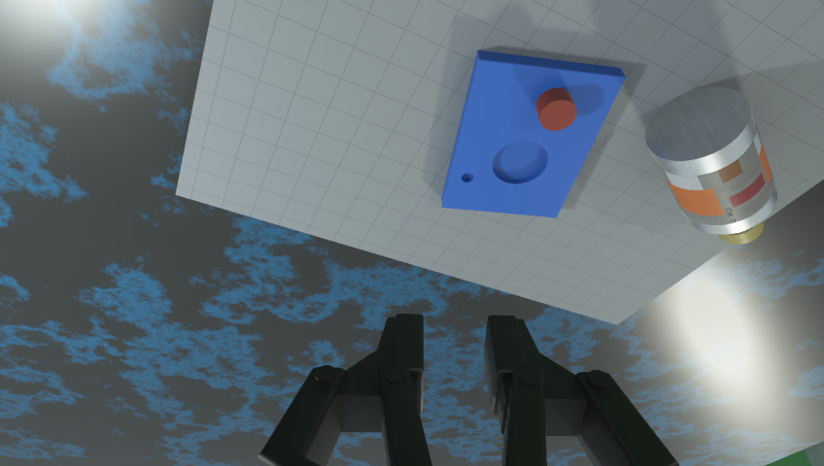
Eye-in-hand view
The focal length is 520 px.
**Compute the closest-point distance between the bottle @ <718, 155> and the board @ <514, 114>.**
3cm

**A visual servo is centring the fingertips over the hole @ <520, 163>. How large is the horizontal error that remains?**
13cm

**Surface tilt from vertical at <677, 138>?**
0°

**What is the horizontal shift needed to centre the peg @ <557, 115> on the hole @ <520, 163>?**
5cm

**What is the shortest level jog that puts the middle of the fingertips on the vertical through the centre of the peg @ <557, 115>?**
10cm

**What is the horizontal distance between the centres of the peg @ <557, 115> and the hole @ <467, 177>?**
8cm

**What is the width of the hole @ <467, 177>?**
1cm

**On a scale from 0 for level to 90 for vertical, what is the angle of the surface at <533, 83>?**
0°

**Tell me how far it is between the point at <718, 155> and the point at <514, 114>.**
12cm

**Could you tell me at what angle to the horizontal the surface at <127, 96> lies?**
0°

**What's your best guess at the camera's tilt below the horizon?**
42°

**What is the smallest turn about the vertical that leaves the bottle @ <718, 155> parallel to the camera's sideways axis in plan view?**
53°

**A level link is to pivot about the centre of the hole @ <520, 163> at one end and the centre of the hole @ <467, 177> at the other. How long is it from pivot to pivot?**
4cm

